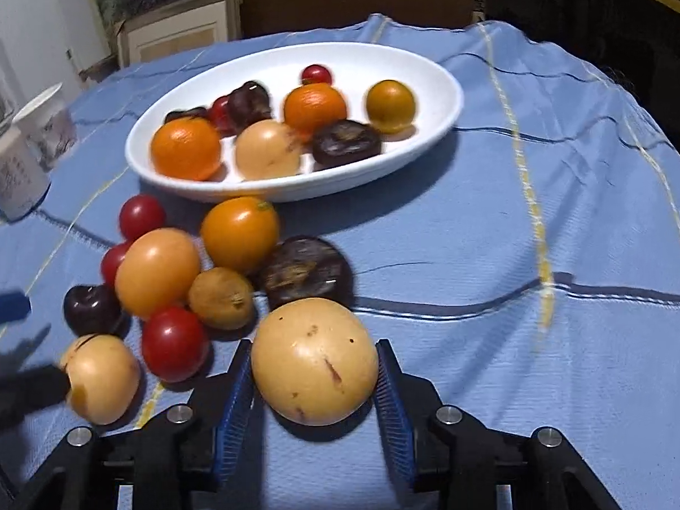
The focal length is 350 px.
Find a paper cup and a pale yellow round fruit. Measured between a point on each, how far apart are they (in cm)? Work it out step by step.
Paper cup: pixel (46, 120), depth ~ 27.8 cm
Pale yellow round fruit: pixel (314, 362), depth ~ 9.7 cm
Offset across the image ~ 35.4 cm
Depth offset = 27.8 - 9.7 = 18.1 cm
Straight-line distance = sqrt(offset across the image**2 + depth offset**2) = sqrt(35.4**2 + 18.1**2) = 39.8 cm
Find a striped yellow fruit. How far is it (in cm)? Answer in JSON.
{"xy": [102, 379], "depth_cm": 11.4}
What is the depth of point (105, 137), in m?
0.335
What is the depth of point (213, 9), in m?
1.021
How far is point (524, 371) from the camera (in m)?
0.105
